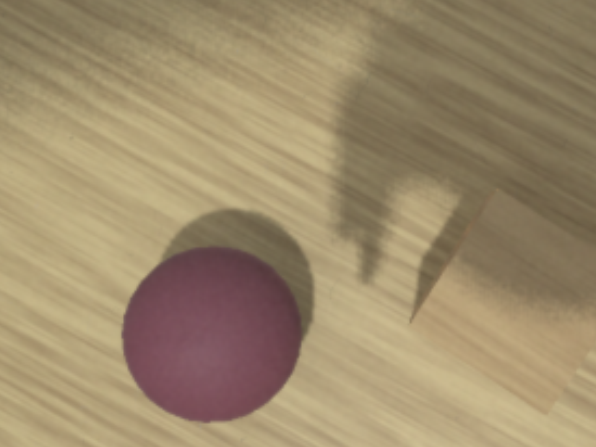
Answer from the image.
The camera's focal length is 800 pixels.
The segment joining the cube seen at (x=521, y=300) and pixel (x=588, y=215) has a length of 61 mm.
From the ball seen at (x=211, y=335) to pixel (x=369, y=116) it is 99 mm.
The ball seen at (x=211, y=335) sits 234 mm from the camera.
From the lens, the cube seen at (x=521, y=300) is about 226 mm away.
